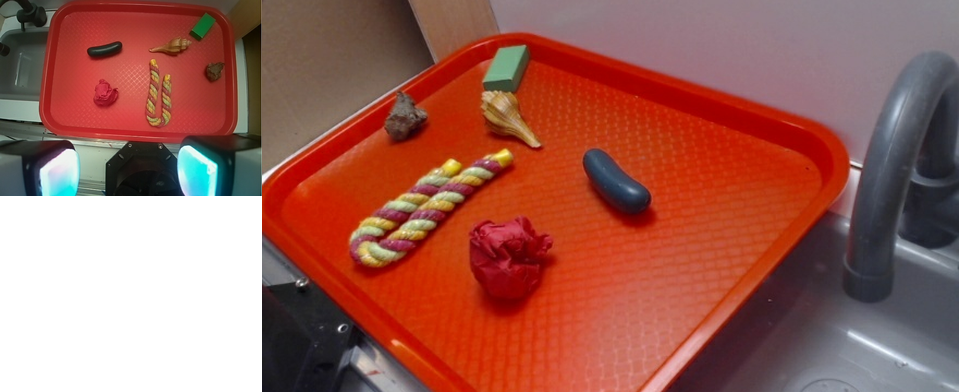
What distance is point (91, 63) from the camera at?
292 millimeters
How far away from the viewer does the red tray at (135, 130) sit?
276 millimeters
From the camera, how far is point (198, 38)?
286 millimeters
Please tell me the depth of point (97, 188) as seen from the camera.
271 millimeters
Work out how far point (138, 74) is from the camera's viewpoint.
287 millimeters
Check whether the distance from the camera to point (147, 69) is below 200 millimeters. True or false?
false
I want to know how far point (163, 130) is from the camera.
275 millimeters
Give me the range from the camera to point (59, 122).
282 millimeters
